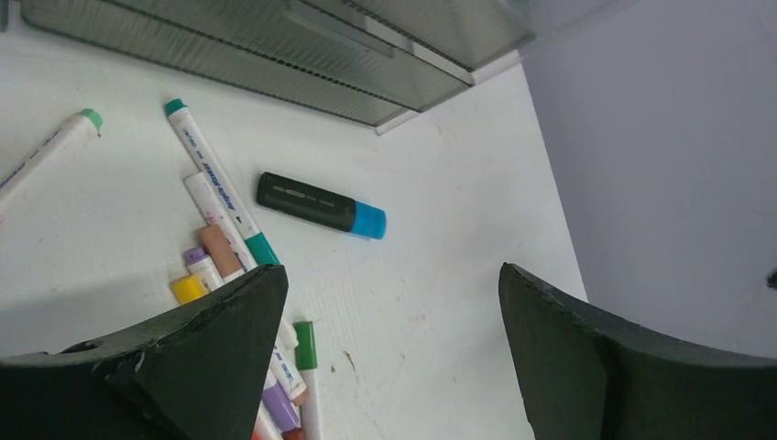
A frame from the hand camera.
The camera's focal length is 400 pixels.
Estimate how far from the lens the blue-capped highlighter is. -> approx. 26.2 centimetres
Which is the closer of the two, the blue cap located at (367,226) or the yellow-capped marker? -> the yellow-capped marker
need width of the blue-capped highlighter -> approx. 2.4 centimetres
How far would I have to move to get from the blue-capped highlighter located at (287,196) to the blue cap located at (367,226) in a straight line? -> approx. 7.0 centimetres
